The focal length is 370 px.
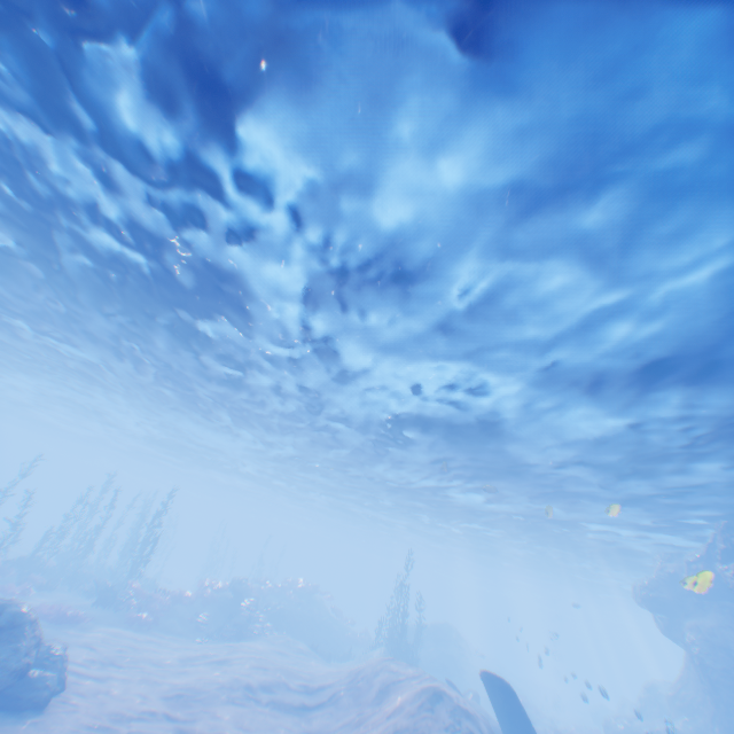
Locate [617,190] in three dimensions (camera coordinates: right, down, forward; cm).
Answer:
(461, -324, 675)

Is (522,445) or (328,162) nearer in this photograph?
(328,162)

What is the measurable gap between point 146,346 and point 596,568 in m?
42.6

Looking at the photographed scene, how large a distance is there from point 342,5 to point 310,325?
28.4 feet

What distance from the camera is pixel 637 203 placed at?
6.84 m

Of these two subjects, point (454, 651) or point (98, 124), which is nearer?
point (98, 124)

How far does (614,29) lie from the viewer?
5.04m

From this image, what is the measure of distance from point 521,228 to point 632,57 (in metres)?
3.05

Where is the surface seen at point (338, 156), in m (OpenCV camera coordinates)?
(-0.58, -4.35, 7.58)

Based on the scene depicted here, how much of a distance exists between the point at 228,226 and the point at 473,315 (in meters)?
7.25

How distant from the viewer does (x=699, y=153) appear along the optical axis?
5953mm

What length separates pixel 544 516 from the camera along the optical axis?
25453 mm

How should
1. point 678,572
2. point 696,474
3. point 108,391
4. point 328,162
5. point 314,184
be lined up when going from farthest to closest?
point 108,391 > point 678,572 > point 696,474 > point 314,184 > point 328,162

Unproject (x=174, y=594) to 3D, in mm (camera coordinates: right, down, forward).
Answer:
(-13307, 15770, 25422)

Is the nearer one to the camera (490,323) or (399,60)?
(399,60)

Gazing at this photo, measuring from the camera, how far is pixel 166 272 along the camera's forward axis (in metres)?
12.6

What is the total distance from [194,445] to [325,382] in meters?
25.8

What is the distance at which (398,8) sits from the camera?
543 centimetres

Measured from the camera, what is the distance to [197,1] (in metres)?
6.00

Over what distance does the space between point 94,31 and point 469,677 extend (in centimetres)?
4357

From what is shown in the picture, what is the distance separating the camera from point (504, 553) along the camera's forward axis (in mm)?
41812

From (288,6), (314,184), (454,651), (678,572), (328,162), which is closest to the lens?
(288,6)

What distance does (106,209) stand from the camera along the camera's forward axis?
35.3 feet
